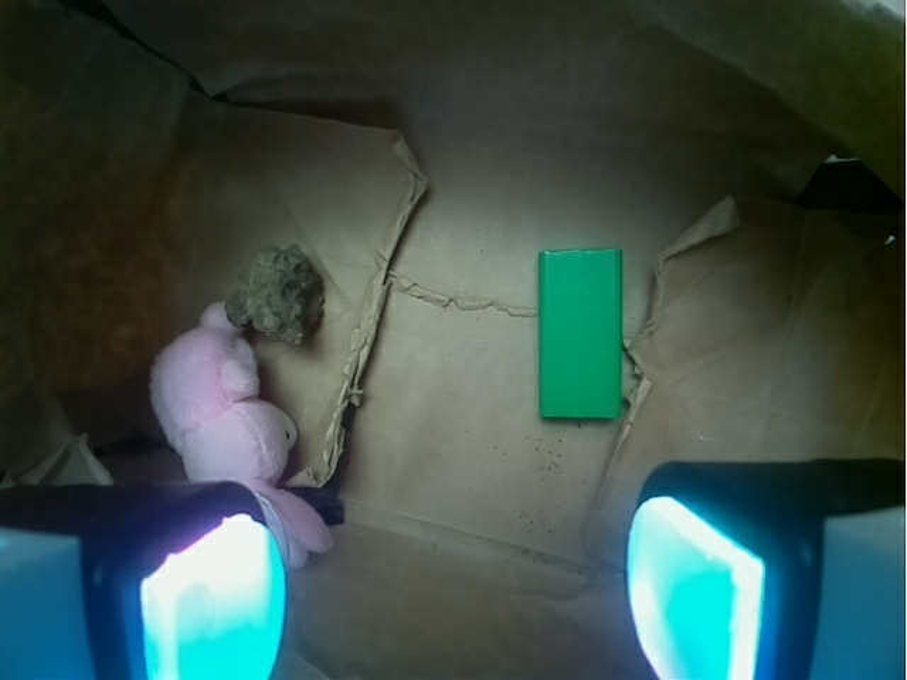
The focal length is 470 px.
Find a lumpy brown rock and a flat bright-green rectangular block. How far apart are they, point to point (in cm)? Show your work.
Lumpy brown rock: pixel (278, 293), depth ≈ 16.1 cm
Flat bright-green rectangular block: pixel (580, 335), depth ≈ 16.6 cm
Offset across the image ≈ 10.6 cm
Depth offset = 16.6 - 16.1 = 0.5 cm
Distance = √(offset across the image² + depth offset²) = √(10.6² + 0.5²) = 10.6 cm
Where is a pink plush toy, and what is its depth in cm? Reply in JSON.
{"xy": [227, 411], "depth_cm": 14.9}
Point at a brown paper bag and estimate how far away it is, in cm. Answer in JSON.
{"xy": [468, 425], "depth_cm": 17.5}
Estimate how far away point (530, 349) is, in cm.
17.5
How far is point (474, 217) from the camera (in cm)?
18.1
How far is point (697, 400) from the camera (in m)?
0.167
